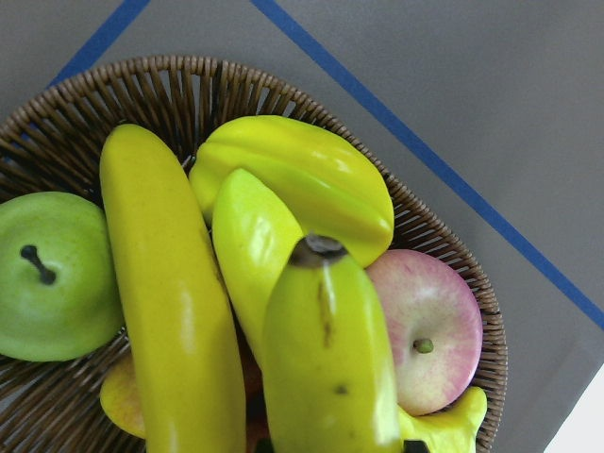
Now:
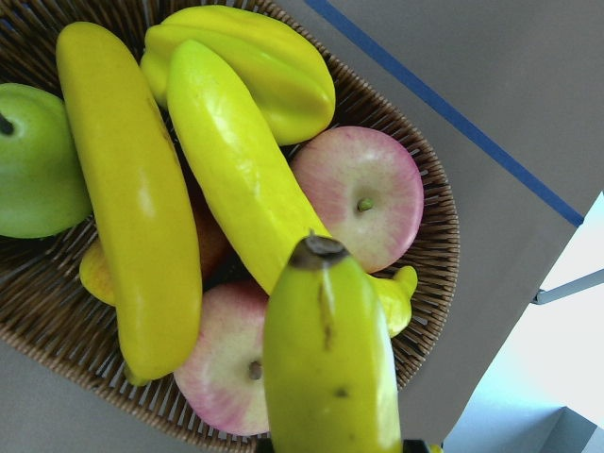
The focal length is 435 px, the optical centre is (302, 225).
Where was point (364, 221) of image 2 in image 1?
[422, 363]
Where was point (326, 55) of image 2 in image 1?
[384, 174]
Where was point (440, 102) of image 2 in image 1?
[488, 209]
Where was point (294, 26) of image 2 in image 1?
[355, 143]
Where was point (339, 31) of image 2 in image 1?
[390, 133]
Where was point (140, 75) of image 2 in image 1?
[191, 195]
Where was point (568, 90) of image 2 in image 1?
out of view
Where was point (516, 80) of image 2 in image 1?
[566, 190]
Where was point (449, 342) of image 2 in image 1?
out of view
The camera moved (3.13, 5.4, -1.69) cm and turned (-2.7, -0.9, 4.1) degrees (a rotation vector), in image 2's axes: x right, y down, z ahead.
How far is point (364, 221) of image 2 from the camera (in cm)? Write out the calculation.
In image 1: (422, 363)
Lens distortion: small
Without the rotation = (422, 363) rotated by (2.7, 0.9, -4.1) degrees = (437, 332)
Parallax in y = 332 − 221 = 111 px
Pixels from centre = 332 − 225 = 107 px
Depth = (focal length × move down − pixels from centre × move ahead) ÷ parallax = (435 × 5.4 − 107 × (-1.69)) ÷ 111 = (2349 − (-180.83)) ÷ 111 = 2529.83 ÷ 111 = 22.8 cm
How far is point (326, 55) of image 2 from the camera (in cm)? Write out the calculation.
In image 1: (384, 174)
Lens distortion: small
Without the rotation = (384, 174) rotated by (2.7, 0.9, -4.1) degrees = (387, 147)
Parallax in y = 147 − 55 = 92 px
Pixels from centre = 147 − 225 = -78 px
Depth = (focal length × move down − pixels from centre × move ahead) ÷ parallax = (435 × 5.4 − (-78) × (-1.69)) ÷ 92 = (2349 − 131.82) ÷ 92 = 2217.18 ÷ 92 = 24.1 cm
